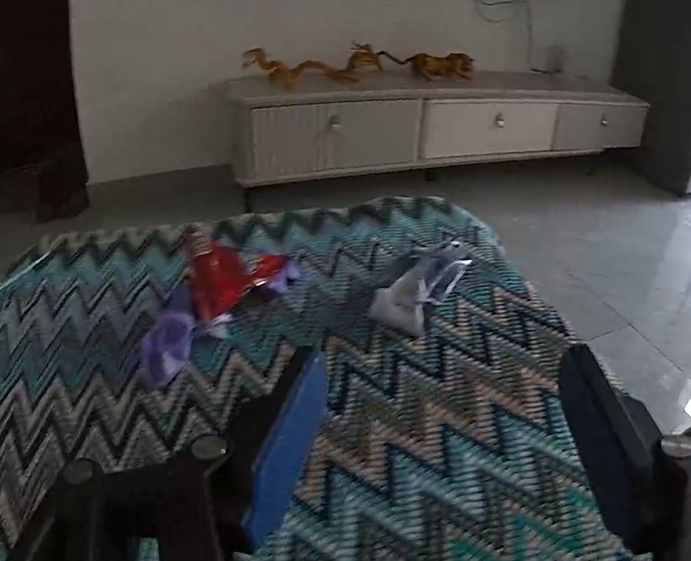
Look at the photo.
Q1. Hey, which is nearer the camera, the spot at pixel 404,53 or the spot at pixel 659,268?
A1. The spot at pixel 659,268

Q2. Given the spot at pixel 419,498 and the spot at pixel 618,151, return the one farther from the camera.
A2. The spot at pixel 618,151

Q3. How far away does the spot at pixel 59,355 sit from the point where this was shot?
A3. Approx. 15 inches

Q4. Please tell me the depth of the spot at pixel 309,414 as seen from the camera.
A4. Approx. 4 inches

